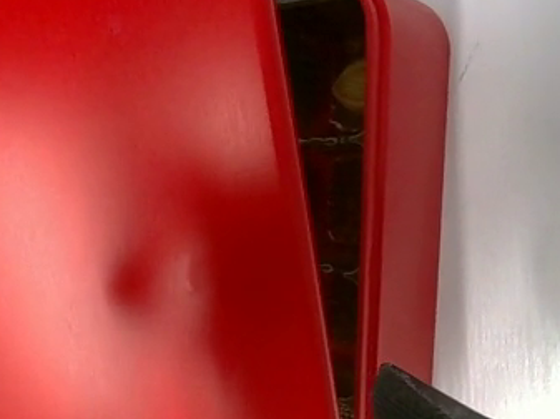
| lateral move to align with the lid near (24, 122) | 40mm to the left |
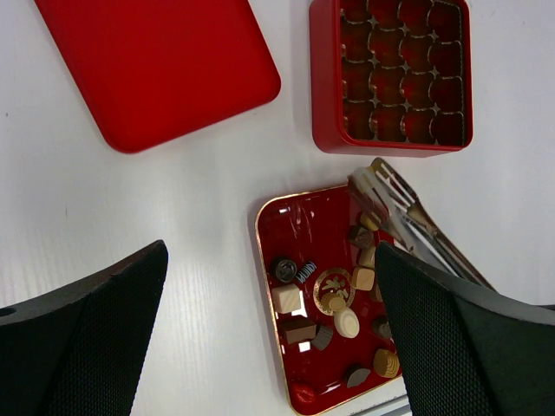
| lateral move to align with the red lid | 105mm to the left |
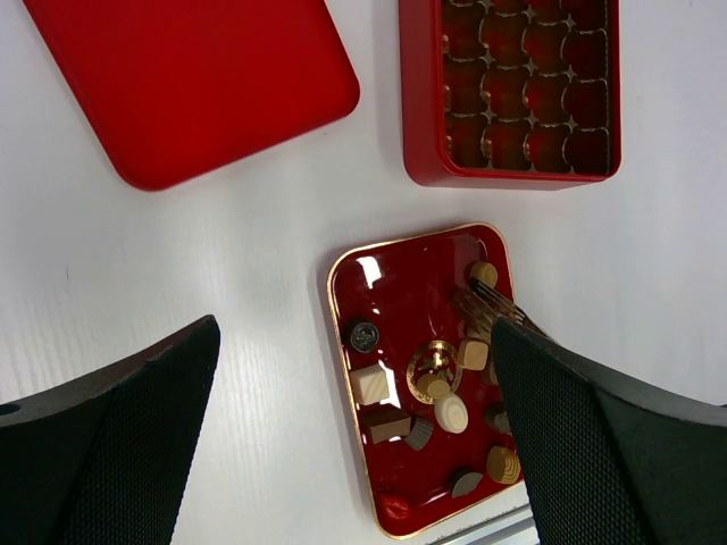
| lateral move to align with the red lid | 116mm to the left |
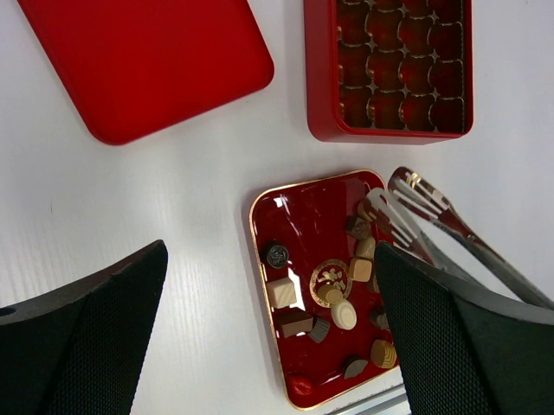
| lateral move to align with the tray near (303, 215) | 32mm to the right |
